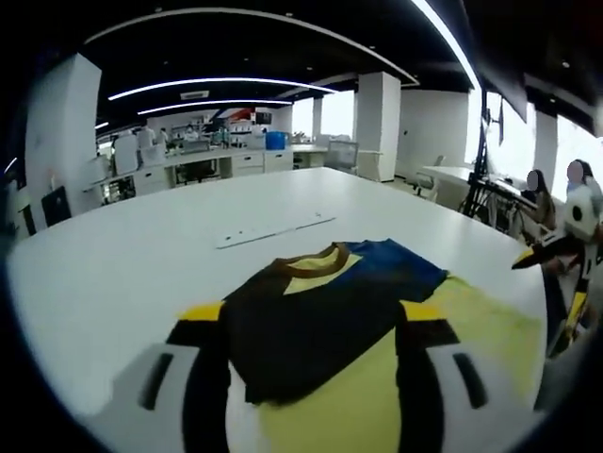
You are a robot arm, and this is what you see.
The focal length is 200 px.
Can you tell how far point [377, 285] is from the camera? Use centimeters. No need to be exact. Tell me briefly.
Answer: From the lens, point [377, 285] is about 27 cm away.
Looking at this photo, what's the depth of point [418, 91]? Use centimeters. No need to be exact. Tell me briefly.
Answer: The estimated depth of point [418, 91] from the camera is 383 cm.
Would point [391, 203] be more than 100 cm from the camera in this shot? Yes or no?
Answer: No.
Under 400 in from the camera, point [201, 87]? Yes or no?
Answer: Yes.
